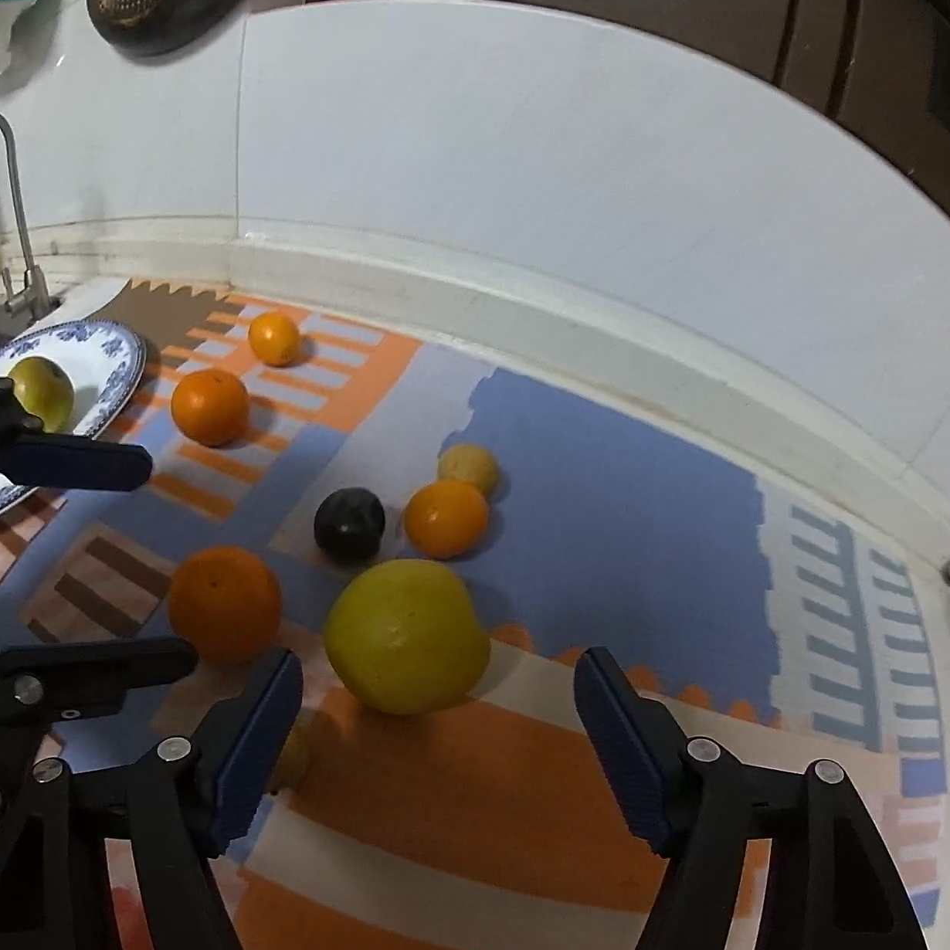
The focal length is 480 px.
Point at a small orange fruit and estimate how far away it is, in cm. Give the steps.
Position in the image: (446, 517)
Opposite edges: (416, 547), (476, 487)
Span in the image = √((476 − 416)² + (547 − 487)²) = 85 px
Physical span ≈ 3.3 cm
Depth = focal length × physical span ÷ span in the image = 480 × 3.3 ÷ 85 = 18.6 cm
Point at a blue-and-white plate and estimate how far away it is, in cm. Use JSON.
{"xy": [98, 353], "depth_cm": 25.3}
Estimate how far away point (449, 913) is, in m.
0.110
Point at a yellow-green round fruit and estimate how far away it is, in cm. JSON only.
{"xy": [407, 646], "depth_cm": 12.6}
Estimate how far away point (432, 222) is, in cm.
27.4
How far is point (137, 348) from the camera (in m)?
0.250
